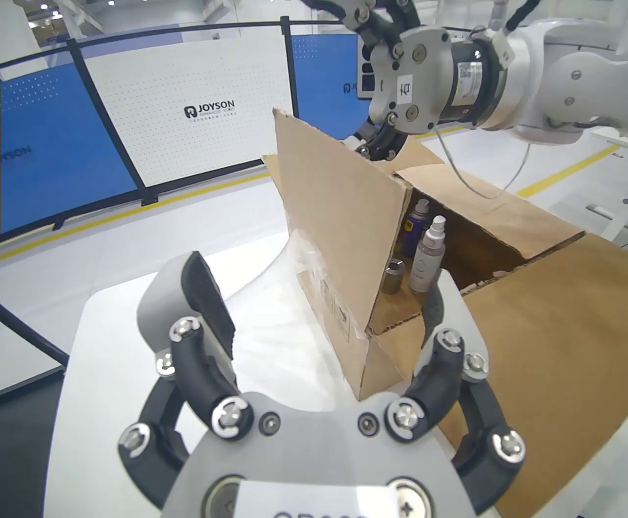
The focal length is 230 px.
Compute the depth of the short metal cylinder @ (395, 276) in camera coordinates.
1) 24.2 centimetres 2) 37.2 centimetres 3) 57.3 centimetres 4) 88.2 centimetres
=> 2)
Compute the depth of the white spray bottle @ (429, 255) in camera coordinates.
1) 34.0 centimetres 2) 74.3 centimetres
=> 1)
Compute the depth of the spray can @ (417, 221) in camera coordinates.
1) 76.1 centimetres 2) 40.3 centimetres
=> 2)
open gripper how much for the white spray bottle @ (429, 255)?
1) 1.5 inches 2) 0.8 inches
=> 1)
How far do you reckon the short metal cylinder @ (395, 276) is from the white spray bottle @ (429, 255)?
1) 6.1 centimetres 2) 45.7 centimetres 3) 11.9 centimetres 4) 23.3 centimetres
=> 1)
